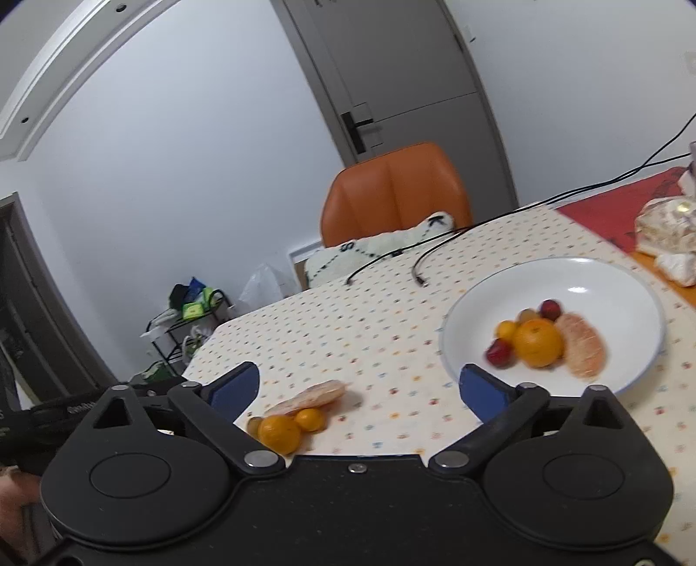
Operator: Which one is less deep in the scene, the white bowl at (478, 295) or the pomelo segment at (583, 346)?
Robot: pomelo segment
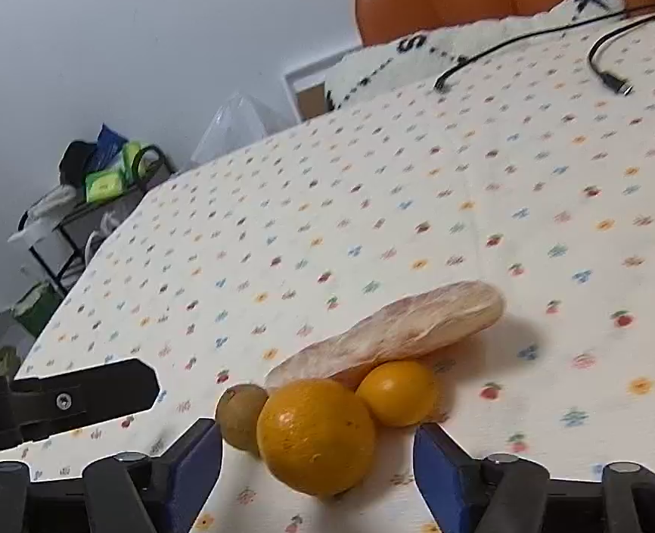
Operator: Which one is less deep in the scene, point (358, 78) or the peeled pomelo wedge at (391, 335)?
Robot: peeled pomelo wedge at (391, 335)
